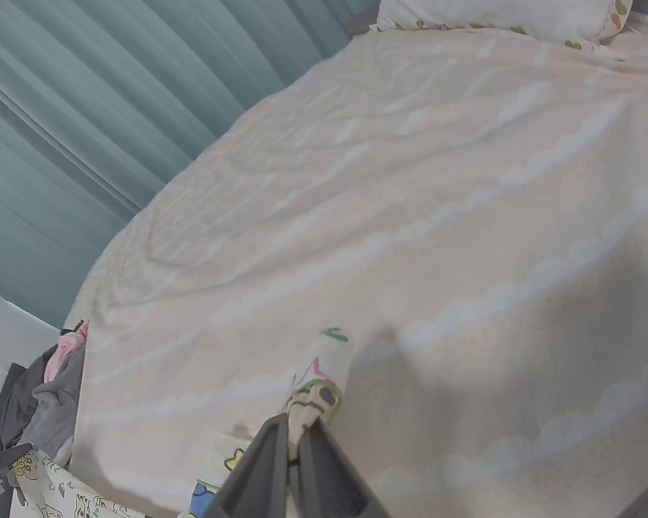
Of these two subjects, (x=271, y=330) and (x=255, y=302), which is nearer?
(x=271, y=330)

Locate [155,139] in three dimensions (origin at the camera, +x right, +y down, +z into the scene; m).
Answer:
(-0.762, -0.573, 1.041)

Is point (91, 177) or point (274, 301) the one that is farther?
point (91, 177)

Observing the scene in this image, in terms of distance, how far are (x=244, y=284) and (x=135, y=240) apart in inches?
28.19

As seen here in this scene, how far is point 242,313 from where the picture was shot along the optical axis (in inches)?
9.21

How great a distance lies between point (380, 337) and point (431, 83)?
0.33 meters

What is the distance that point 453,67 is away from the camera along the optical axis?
0.990 feet

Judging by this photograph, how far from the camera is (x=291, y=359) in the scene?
184mm

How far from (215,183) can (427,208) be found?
488mm

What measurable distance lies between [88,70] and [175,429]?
1403 millimetres

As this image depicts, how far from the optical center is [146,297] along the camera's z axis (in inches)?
15.56

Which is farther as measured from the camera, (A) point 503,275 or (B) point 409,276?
(B) point 409,276

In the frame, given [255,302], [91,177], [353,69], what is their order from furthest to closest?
[91,177] > [353,69] > [255,302]

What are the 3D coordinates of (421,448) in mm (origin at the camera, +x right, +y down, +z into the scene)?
(50, 91, 111)

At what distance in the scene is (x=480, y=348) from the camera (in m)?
0.13

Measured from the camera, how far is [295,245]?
0.26 m

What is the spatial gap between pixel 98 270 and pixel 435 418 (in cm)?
128.5

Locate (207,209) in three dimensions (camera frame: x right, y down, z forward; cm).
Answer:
(-22.3, -9.8, 48.3)

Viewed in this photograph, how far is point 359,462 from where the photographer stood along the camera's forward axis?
0.12 meters

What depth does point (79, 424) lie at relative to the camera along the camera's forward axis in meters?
0.29

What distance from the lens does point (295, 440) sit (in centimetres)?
7.0

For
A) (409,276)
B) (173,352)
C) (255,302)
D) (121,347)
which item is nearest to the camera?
(409,276)

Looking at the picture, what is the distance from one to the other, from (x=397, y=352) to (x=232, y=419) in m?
0.13
